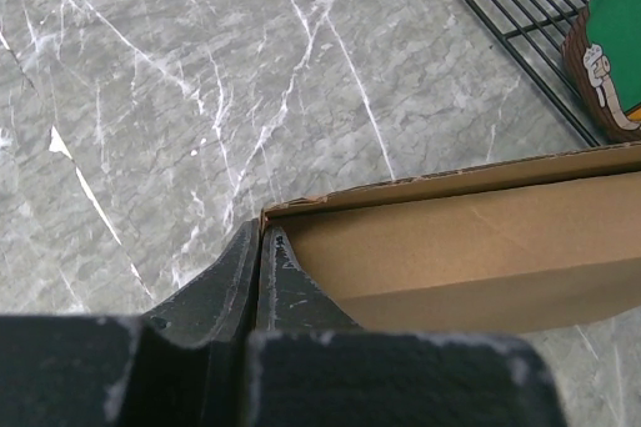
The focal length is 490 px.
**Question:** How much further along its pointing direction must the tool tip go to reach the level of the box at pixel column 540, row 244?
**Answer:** 0.8 cm.

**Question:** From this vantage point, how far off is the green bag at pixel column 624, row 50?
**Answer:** 29.4 cm.

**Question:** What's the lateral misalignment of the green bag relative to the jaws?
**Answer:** 21.0 cm right.

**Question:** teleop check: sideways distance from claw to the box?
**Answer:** 9.3 cm right.

